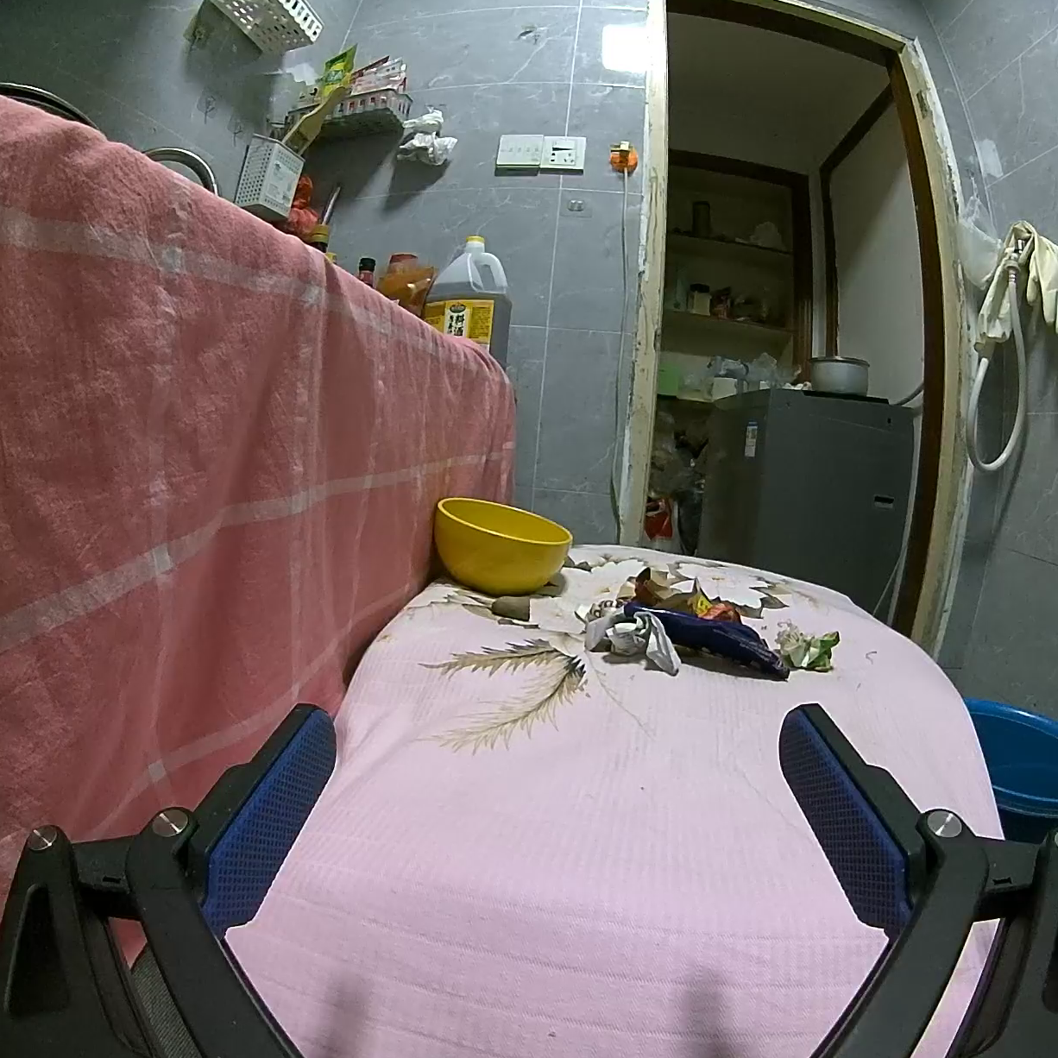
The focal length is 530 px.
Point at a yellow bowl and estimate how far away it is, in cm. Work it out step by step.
Location: (501, 544)
Endpoints: (433, 529), (560, 569)
Size in the image = √((560 − 433)² + (569 − 529)²) = 133 px
Physical size ≈ 12.4 cm
Depth = focal length × physical size ÷ size in the image = 530 × 12.4 ÷ 133 = 49.4 cm
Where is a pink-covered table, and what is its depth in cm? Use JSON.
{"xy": [549, 795], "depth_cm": 21.9}
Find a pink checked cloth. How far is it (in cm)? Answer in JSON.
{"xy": [116, 493], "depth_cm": 12.5}
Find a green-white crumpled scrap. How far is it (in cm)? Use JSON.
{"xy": [808, 650], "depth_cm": 35.1}
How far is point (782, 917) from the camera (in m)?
0.14
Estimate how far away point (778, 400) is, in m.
1.21
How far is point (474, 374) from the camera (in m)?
0.56
